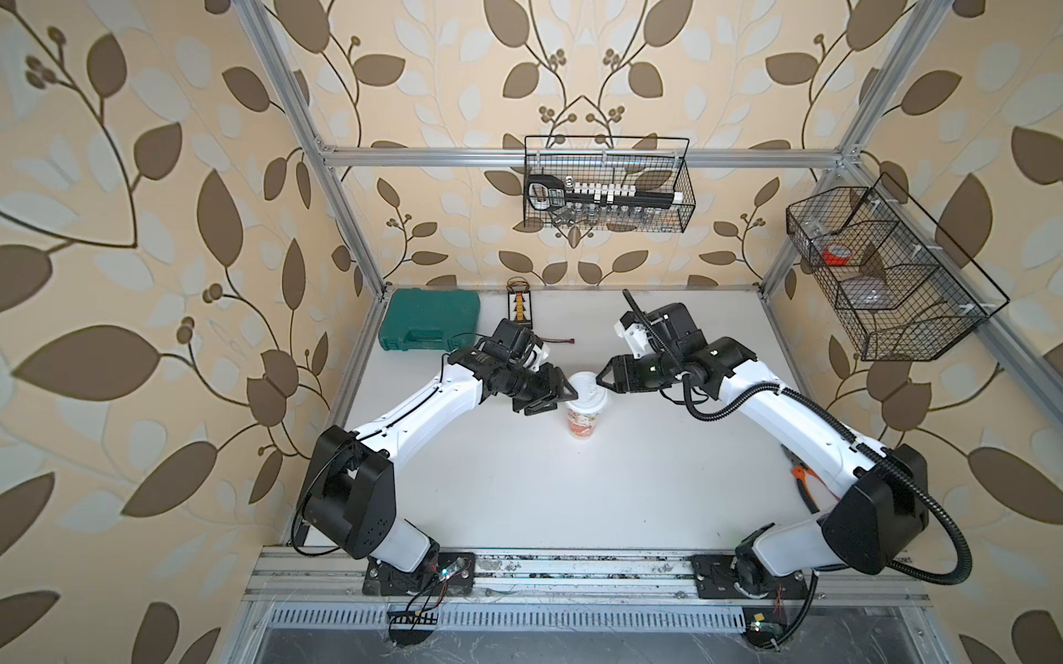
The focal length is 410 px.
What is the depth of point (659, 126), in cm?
89.7
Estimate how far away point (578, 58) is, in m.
0.803
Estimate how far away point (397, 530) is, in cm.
55.3
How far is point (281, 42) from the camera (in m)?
0.790
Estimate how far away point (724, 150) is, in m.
0.935
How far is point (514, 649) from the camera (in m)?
0.691
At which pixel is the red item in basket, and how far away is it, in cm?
(832, 259), 83.4 cm
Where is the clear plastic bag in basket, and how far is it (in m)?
(863, 290), 0.806 m
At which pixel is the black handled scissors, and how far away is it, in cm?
(551, 182), 81.8 cm
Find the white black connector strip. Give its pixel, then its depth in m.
(587, 190), 0.831 m
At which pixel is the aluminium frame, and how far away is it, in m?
(1038, 367), 0.556 m
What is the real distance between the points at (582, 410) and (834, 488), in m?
0.428
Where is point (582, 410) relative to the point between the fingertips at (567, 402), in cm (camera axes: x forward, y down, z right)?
-1.3, 1.3, 3.0
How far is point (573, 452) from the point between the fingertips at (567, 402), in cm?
17.1
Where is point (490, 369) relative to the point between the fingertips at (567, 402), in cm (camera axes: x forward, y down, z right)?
-20.9, -8.7, -12.3
